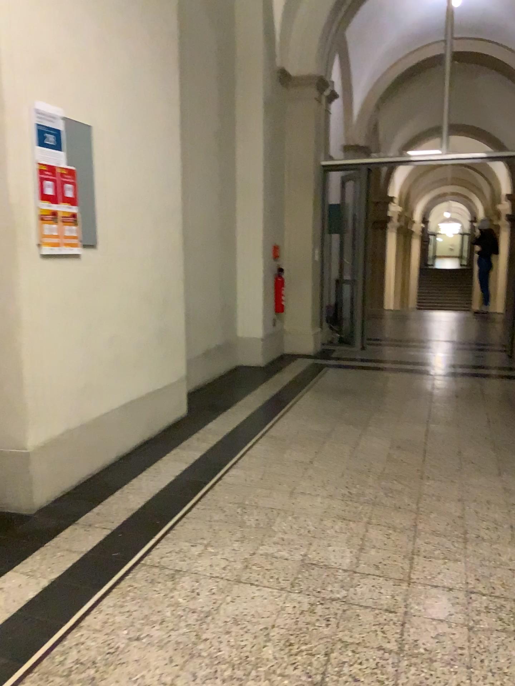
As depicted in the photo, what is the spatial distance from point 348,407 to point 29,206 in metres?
2.73

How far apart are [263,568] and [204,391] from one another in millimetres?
2725

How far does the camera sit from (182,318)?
4039 mm

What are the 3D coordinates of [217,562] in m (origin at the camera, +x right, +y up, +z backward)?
(-0.15, -0.88, -2.20)

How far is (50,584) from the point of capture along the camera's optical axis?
2039mm

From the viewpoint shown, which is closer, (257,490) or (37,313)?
(37,313)

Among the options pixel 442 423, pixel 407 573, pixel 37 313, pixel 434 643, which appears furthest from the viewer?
pixel 442 423

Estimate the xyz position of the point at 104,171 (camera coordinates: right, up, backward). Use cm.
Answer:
(-81, 87, -302)

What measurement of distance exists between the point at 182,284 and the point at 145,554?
2.15 metres

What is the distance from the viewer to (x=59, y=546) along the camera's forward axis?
2.30 meters

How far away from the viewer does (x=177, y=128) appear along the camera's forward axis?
12.5 feet

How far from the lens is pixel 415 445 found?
3.53m

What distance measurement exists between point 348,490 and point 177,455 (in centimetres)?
106

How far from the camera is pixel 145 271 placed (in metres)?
3.51

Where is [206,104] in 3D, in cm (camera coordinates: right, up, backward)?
(-44, 202, -494)

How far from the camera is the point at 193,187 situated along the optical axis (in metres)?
4.32

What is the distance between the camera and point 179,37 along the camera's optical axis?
3.87 m

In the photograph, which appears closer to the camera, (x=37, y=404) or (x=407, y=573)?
(x=407, y=573)

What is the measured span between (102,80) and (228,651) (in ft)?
8.91

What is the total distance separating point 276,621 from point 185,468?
140cm

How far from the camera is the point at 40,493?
2686mm

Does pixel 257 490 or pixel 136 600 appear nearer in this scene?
pixel 136 600

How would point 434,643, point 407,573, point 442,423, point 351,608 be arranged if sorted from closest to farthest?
1. point 434,643
2. point 351,608
3. point 407,573
4. point 442,423
